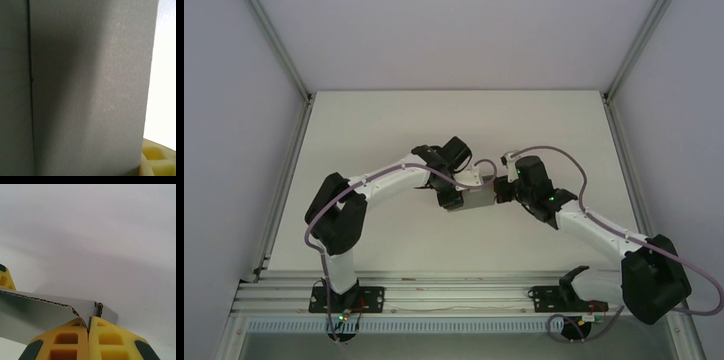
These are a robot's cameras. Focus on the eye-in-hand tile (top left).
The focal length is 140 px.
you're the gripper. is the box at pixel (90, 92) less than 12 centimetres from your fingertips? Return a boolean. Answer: true
